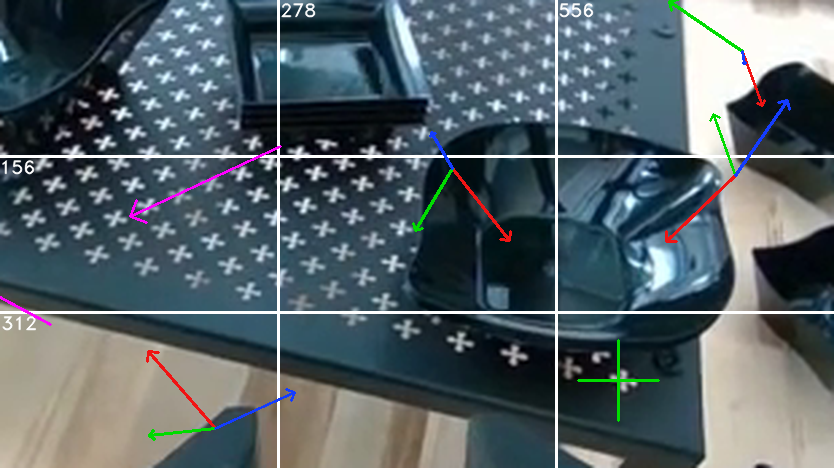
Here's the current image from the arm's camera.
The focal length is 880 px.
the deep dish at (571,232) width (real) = 8.7 cm
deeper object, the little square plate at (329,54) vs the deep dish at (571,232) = the little square plate
